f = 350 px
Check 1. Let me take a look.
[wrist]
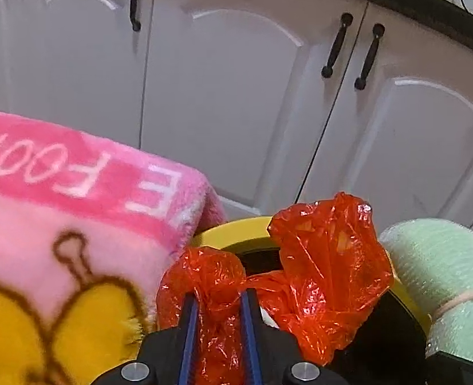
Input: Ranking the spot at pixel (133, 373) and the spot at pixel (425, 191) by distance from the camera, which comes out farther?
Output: spot at pixel (425, 191)
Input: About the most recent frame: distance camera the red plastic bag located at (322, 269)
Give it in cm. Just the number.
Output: 13.4
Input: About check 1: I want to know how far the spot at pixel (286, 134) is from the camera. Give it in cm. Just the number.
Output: 69.7
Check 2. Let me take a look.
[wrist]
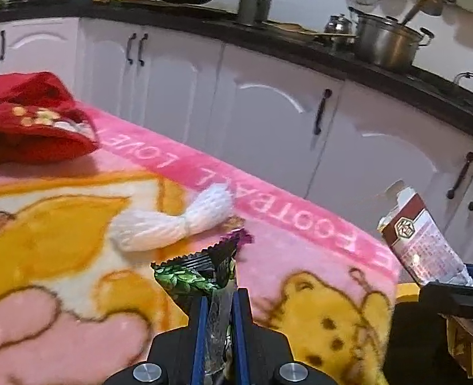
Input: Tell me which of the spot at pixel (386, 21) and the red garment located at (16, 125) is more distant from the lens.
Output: spot at pixel (386, 21)
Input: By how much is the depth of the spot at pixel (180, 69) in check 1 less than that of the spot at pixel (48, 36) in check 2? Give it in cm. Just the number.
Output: 59.4
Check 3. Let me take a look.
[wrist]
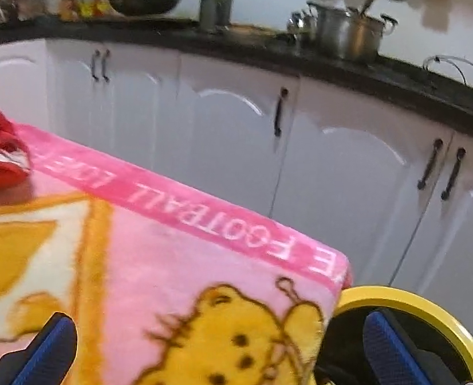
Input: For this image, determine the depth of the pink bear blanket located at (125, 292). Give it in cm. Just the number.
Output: 31.6
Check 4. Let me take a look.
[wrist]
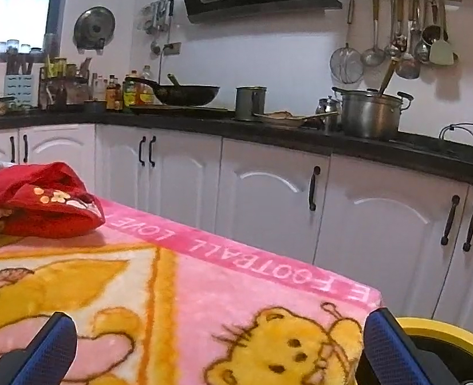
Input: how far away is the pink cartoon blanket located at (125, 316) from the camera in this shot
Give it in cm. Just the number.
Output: 34.5
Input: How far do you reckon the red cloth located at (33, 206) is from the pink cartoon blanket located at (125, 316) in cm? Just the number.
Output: 24.9
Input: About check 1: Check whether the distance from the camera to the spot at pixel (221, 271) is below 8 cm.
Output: no
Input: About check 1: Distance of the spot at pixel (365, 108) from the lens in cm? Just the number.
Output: 61.1
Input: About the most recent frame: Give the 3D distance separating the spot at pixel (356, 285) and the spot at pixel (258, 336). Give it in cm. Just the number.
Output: 20.5
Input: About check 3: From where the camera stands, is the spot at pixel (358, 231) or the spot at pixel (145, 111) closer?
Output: spot at pixel (358, 231)
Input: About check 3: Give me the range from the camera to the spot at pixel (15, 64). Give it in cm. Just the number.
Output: 126.7
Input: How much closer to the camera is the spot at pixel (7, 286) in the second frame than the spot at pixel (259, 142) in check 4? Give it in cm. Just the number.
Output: 84.4
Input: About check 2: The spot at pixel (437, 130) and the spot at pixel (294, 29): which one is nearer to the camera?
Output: spot at pixel (437, 130)
